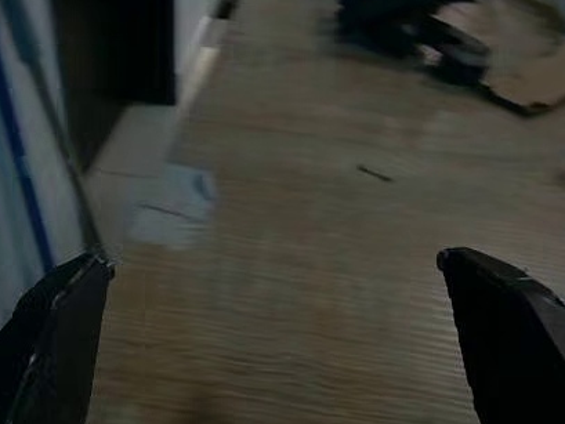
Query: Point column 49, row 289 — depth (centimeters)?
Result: About 8.6 cm.
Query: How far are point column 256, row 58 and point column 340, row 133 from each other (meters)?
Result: About 0.110 m.
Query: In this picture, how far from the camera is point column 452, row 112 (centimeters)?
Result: About 35.8 cm.
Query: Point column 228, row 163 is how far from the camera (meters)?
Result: About 0.286 m.
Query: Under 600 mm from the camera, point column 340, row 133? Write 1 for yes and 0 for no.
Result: 1
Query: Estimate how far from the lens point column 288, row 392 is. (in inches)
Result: About 7.3 in.
